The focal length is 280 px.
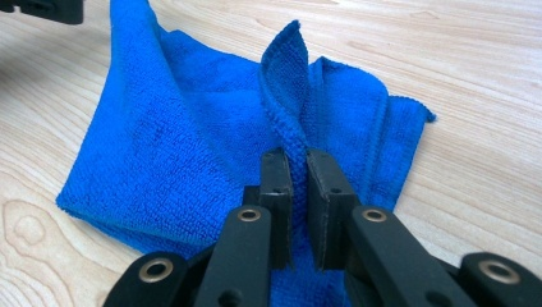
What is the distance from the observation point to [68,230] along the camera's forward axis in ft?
0.495

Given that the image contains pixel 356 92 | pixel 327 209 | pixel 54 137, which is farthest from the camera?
pixel 54 137

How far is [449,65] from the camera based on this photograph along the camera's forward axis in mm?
185

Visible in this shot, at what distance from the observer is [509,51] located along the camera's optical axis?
0.185 metres

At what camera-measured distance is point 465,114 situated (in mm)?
160

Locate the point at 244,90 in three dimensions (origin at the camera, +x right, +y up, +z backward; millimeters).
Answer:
(-17, 43, -190)

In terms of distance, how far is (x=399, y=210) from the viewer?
0.422 ft

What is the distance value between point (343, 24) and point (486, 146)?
14.4 cm

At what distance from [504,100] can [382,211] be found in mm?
149

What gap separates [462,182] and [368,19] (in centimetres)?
15.7

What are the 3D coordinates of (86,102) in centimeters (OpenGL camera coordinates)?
(-14.4, 3.9, -21.6)

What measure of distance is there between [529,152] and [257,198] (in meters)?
0.147

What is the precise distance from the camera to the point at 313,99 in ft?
0.560

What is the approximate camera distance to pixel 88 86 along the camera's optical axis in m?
0.230

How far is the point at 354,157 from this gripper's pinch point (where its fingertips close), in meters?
0.044

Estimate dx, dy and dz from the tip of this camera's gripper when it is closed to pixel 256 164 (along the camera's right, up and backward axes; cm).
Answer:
(-1.6, 0.0, -3.8)

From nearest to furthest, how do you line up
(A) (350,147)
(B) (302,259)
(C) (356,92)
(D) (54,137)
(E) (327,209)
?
(E) (327,209), (B) (302,259), (A) (350,147), (C) (356,92), (D) (54,137)

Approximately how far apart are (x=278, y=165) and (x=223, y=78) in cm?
13.0

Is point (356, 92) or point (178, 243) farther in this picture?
point (356, 92)

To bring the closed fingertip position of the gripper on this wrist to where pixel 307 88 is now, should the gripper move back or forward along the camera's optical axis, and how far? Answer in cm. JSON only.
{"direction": "forward", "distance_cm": 5.1}

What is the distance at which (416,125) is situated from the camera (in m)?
0.151

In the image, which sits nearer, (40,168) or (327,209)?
(327,209)

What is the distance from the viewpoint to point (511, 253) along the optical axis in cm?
11.5

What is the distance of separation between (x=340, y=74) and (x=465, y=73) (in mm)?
80

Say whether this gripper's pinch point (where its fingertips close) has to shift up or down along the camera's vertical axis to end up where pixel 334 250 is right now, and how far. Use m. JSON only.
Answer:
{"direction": "down", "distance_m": 0.020}

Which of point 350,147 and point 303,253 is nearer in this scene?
point 303,253

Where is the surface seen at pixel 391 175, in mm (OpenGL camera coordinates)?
(56, -10, -128)
